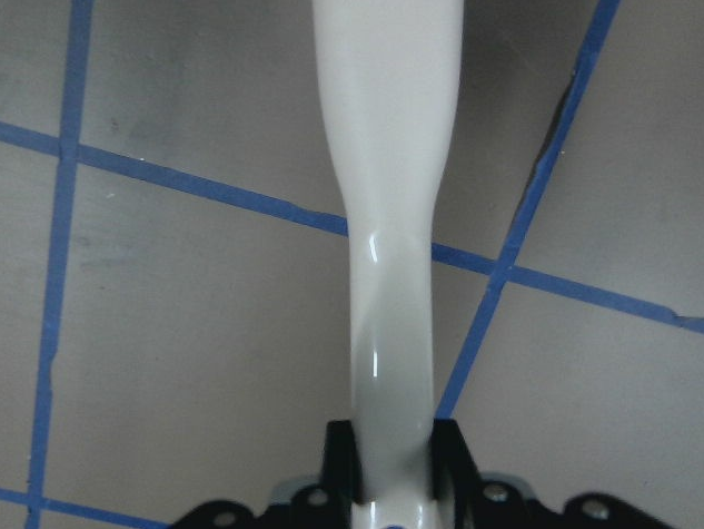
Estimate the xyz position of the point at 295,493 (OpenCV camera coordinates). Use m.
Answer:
(-0.013, 0.053, 0.119)

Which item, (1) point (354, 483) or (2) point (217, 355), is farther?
(2) point (217, 355)

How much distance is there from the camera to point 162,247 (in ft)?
0.921

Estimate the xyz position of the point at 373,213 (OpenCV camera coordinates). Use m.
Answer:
(0.006, -0.014, 0.136)

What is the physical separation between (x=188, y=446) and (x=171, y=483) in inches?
1.33

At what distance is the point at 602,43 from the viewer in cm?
24.4

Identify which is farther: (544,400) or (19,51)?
(544,400)

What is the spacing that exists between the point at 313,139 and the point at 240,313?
4.20 inches

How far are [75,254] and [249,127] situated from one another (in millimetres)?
120

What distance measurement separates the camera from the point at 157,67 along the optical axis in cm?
24.9

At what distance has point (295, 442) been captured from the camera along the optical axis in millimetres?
327

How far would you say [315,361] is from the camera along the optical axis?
0.306m

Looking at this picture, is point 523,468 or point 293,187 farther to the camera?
point 523,468

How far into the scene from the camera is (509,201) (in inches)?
10.71

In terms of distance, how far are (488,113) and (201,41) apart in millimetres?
144

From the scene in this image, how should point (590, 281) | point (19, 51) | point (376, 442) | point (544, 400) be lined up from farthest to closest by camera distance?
point (544, 400), point (590, 281), point (19, 51), point (376, 442)

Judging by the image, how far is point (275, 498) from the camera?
116 millimetres

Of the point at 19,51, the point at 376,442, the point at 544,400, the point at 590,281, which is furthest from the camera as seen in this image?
the point at 544,400

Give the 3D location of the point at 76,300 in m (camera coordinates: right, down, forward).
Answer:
(-0.155, 0.020, 0.291)

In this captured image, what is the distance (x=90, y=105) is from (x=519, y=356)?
0.887 feet

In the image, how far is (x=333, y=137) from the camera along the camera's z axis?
0.139m

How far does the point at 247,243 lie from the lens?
280mm

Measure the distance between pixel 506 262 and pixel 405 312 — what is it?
163mm
